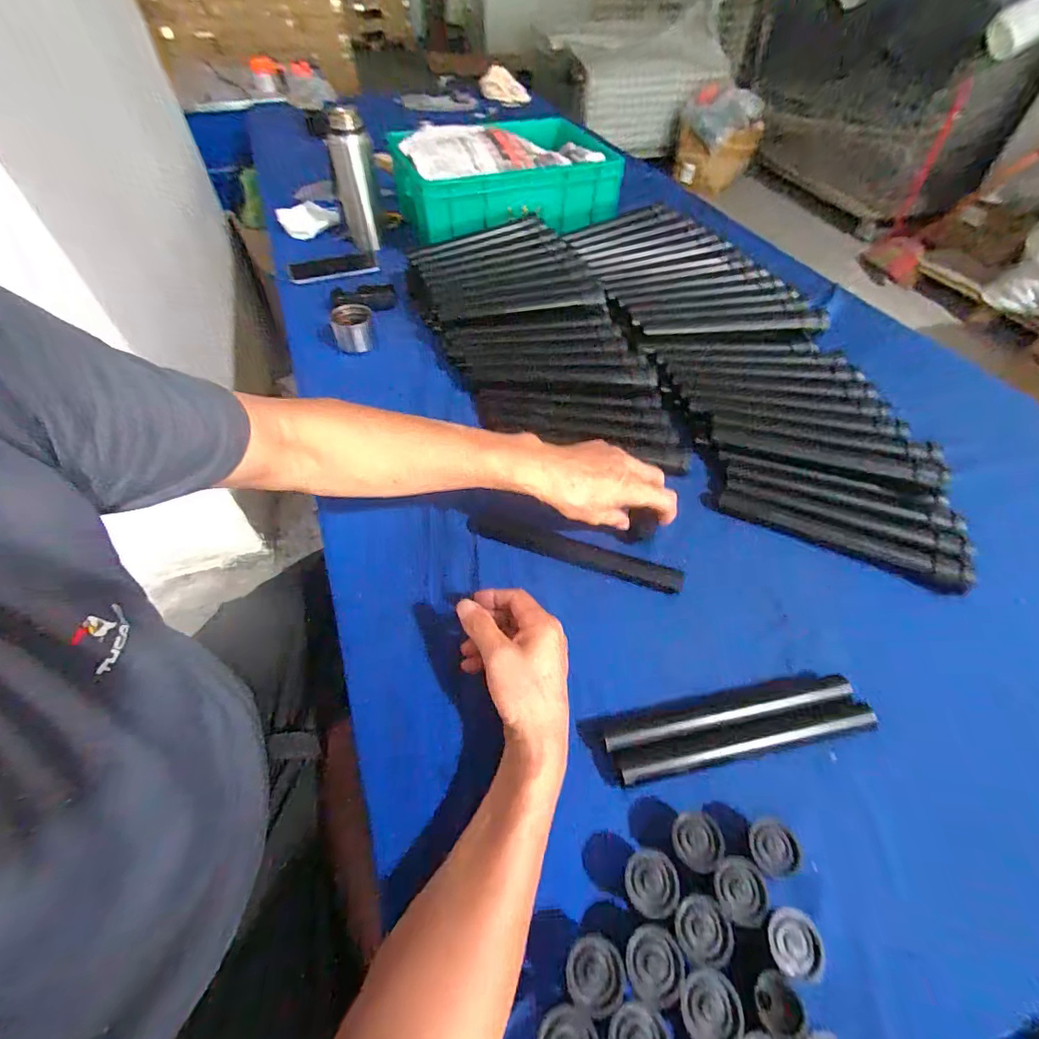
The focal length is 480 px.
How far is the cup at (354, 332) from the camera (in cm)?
72.7
